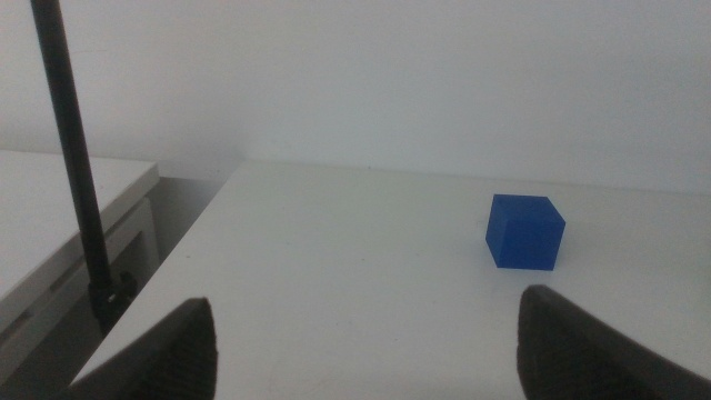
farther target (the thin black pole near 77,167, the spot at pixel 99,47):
The spot at pixel 99,47
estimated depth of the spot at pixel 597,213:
58 cm
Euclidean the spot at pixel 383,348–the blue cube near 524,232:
17 cm
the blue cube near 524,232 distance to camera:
45 cm
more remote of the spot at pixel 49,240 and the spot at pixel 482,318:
The spot at pixel 49,240
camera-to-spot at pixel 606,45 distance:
56 cm
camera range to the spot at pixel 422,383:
34 cm
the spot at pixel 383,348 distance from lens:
37 cm
